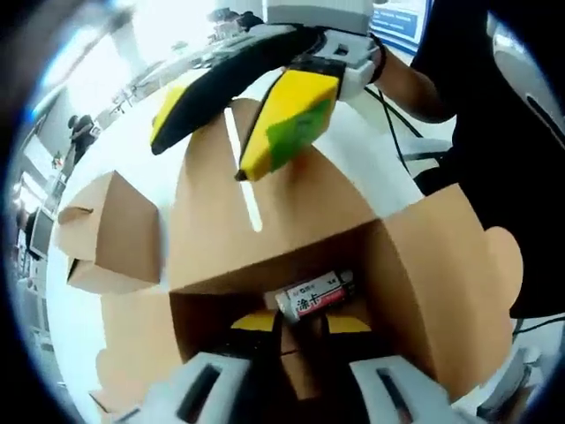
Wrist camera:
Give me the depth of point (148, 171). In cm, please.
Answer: Depth: 21.2 cm.
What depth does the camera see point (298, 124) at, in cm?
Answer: It's about 5.1 cm away.
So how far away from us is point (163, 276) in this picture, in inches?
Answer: Roughly 5.8 in from the viewpoint.
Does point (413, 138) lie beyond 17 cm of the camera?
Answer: yes
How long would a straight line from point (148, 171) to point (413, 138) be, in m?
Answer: Close to 0.506 m.
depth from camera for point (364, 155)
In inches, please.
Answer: Looks like 7.6 in.
